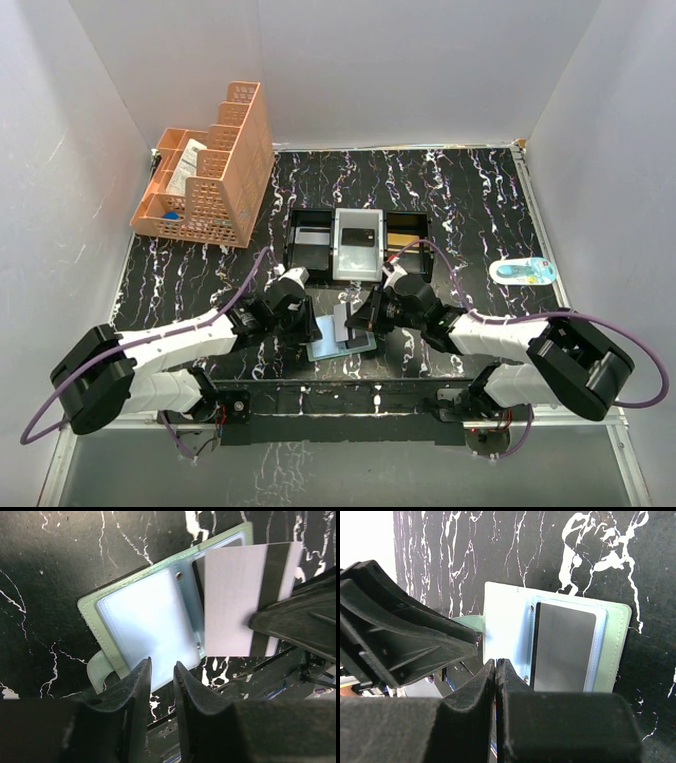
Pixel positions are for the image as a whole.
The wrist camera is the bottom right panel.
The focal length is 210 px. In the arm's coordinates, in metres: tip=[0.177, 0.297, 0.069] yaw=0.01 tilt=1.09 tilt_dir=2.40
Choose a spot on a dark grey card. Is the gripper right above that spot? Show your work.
Dark grey card: at (563, 647)
Spot straight below the gripper: (542, 651)
Offset right in the picture ≈ 0.022 m
Offset up in the picture ≈ 0.009 m
Picture right, in the arm's axes = (cos(yaw), sin(yaw)) = (cos(0.01), sin(0.01)) = (1.000, 0.010)
Picture up, in the arm's axes = (-sin(yaw), cos(yaw)) = (-0.010, 1.000)
Move = offset right × picture right + offset up × picture up = 0.022 × (1.000, 0.010) + 0.009 × (-0.010, 1.000) = (0.022, 0.009) m
New position = tip + move = (0.177, 0.297) + (0.022, 0.009) = (0.199, 0.306) m
Length of the move = √(0.022² + 0.009²) = 0.024 m
Lined up (within 0.02 m)? 0.024 ≥ 0.02, so no
